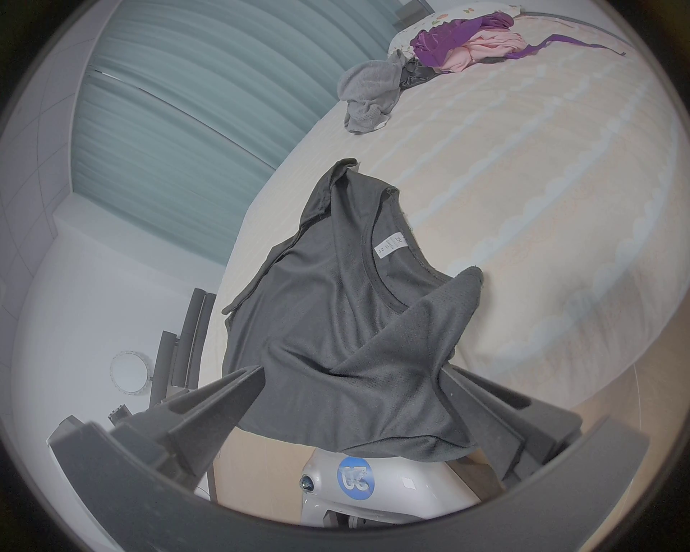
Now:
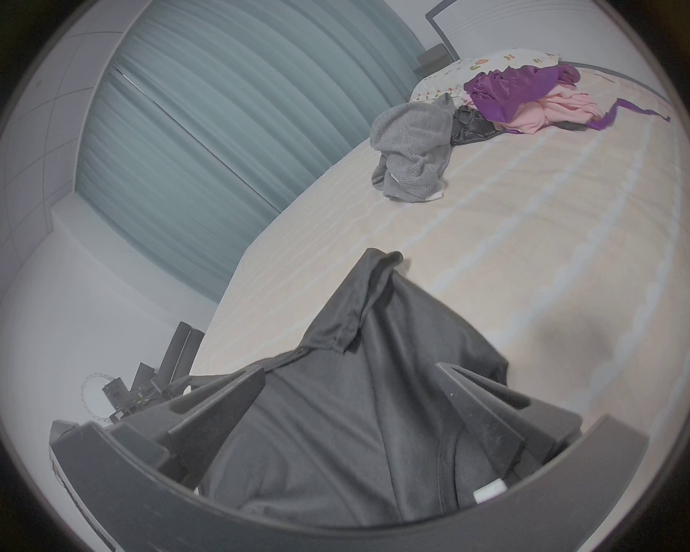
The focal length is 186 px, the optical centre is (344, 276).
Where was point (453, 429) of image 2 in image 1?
[370, 228]
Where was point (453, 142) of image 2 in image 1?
[402, 87]
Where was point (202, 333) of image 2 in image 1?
[214, 295]
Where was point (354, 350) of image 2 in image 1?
[325, 217]
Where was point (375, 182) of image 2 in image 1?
[346, 125]
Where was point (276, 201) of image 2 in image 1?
[272, 160]
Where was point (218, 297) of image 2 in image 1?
[227, 260]
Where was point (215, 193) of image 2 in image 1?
[213, 161]
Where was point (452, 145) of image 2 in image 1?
[402, 89]
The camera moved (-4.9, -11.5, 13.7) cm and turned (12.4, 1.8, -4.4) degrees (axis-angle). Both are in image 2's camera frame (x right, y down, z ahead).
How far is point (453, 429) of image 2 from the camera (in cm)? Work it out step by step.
In image 1: (370, 228)
Lens distortion: too large to triangulate
Depth by eye ≈ 9.6 cm
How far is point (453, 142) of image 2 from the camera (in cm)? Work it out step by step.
In image 1: (402, 87)
Lens distortion: too large to triangulate
Depth by eye ≈ 29.0 cm
